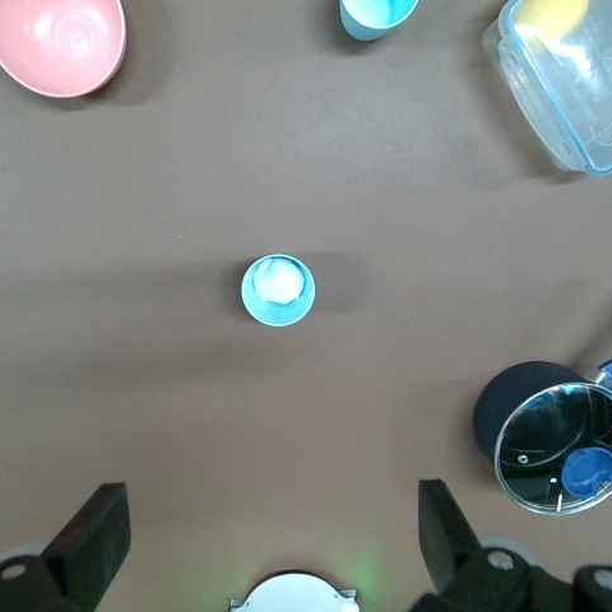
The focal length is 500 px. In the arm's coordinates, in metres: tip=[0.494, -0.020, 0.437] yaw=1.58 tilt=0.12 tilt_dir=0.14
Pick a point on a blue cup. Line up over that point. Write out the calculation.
Blue cup: at (272, 313)
Going straight down, the gripper lands at: (288, 273)
Gap right in the image ~ -0.020 m
Gap up in the image ~ -0.046 m
Image right, in the arm's axes = (cos(yaw), sin(yaw)) = (cos(1.58), sin(1.58)) = (-0.009, 1.000)
Image up, in the arm's axes = (-sin(yaw), cos(yaw)) = (-1.000, -0.009)
Move = gap right * image right + gap up * image up = -0.020 * (-0.009, 1.000) + (-0.046) * (-1.000, -0.009) = (0.046, -0.020) m
Target = tip + move = (0.494, -0.020) + (0.046, -0.020) = (0.540, -0.040) m
Distance to move = sqrt(0.046**2 + (-0.020)**2) = 0.050 m
Already lined up (within 0.02 m)? 0.050 >= 0.02, so no
